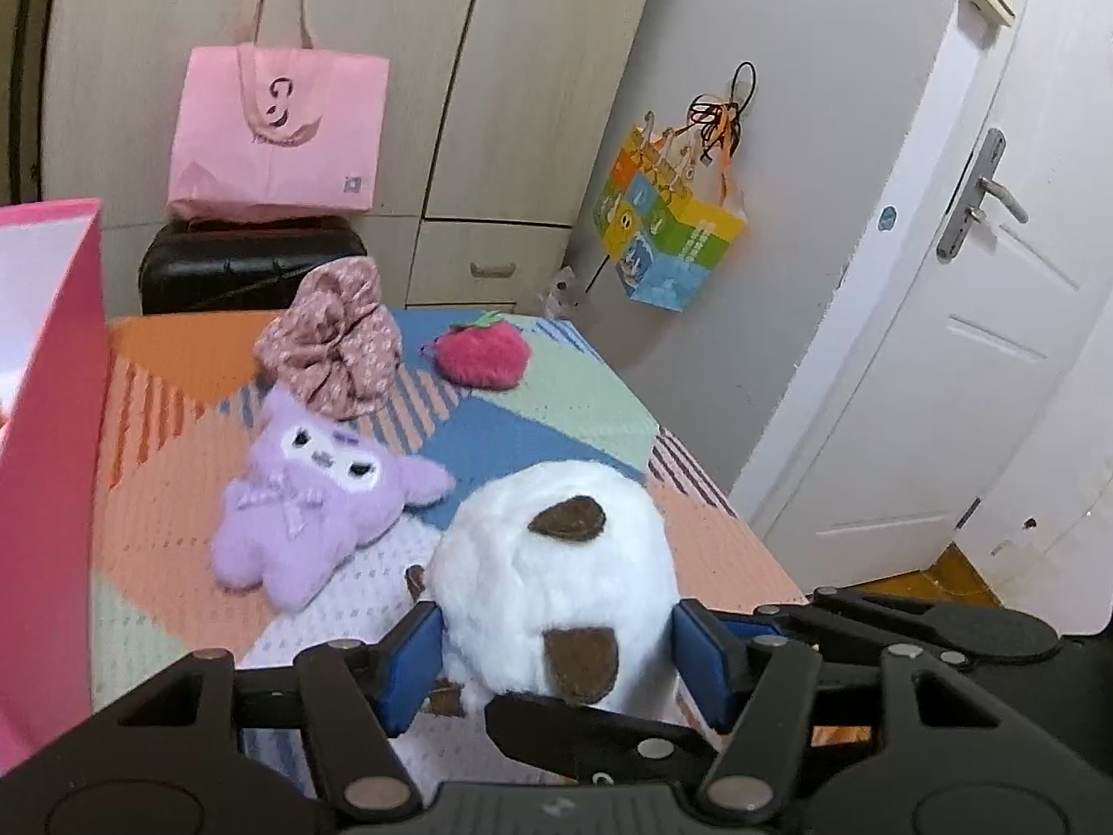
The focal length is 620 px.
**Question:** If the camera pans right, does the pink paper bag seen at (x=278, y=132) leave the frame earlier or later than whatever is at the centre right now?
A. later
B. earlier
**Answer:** B.

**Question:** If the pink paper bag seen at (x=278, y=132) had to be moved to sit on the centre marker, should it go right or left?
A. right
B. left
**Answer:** A.

